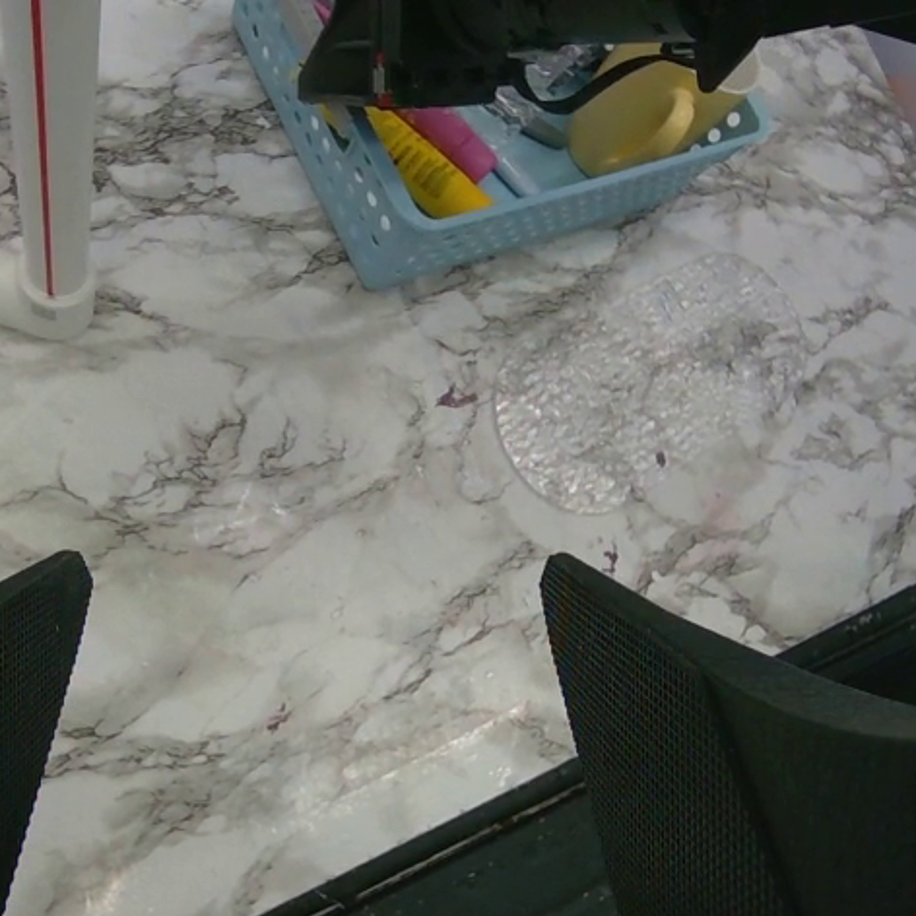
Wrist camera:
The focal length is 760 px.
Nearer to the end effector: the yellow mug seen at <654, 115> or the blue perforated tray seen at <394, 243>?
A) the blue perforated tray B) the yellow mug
A)
